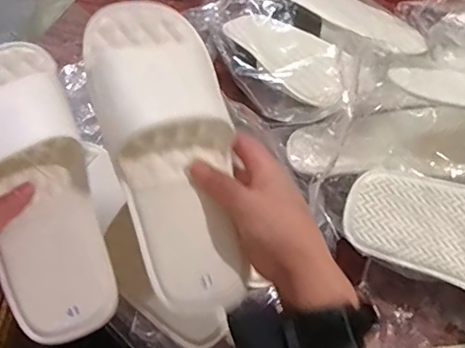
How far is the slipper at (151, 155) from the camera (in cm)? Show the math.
Opposite edges: (125, 1), (226, 308)
True span across the view ≈ 25.2 cm
Span in the image = √((226 - 125)² + (308 - 1)²) = 323 px
Focal length ≈ 500 px
Distance = focal length × true span / span in the image = 500 × 25.2 / 323 = 39.0 cm
